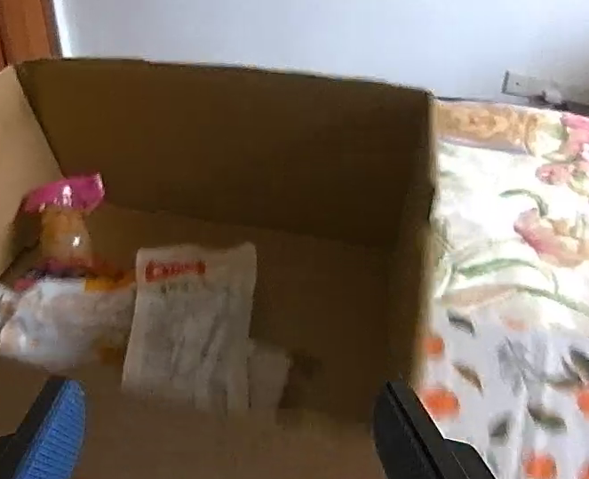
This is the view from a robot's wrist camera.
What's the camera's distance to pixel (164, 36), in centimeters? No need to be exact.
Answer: Around 198 centimeters
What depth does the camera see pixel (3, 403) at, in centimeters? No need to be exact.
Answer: Around 19 centimeters
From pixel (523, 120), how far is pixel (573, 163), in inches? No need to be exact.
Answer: Around 6 inches
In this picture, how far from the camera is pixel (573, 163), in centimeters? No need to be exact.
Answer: Around 99 centimeters
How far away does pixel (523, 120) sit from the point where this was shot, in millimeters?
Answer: Around 1070 millimeters
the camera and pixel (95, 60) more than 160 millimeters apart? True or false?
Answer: True
